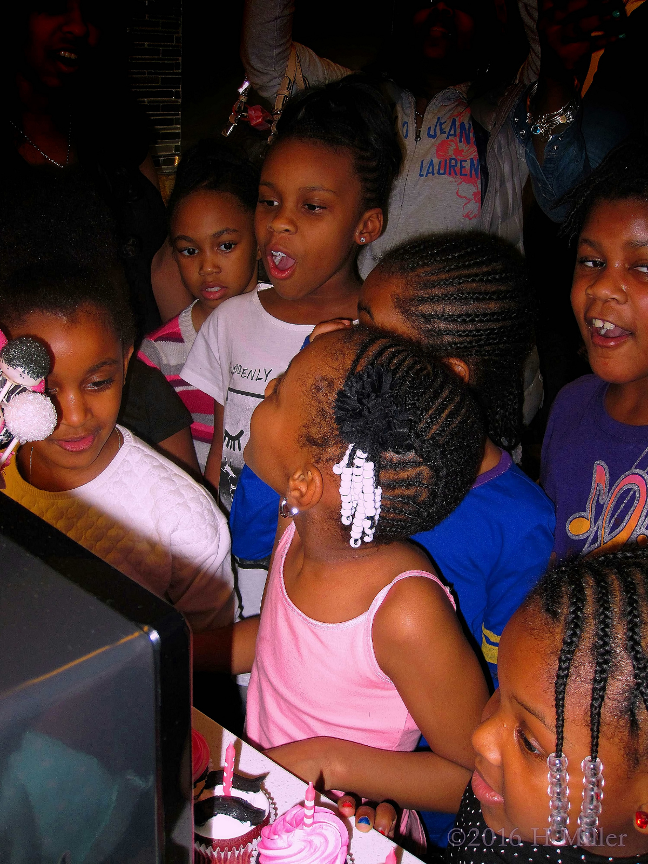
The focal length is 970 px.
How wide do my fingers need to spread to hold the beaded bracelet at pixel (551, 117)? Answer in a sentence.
My estimate is 7 centimetres.

